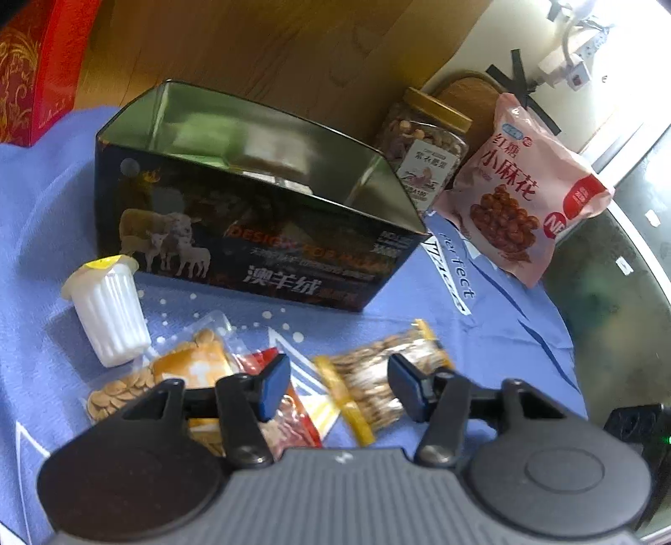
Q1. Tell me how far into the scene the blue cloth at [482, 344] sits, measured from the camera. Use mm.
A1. 296 millimetres

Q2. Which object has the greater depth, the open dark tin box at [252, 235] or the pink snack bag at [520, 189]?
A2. the pink snack bag

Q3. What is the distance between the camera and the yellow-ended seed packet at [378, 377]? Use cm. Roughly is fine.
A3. 20 centimetres

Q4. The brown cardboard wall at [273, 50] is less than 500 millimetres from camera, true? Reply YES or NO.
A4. YES

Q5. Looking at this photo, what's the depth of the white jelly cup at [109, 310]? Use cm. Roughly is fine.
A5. 11 centimetres

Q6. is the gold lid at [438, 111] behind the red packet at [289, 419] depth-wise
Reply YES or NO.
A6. YES

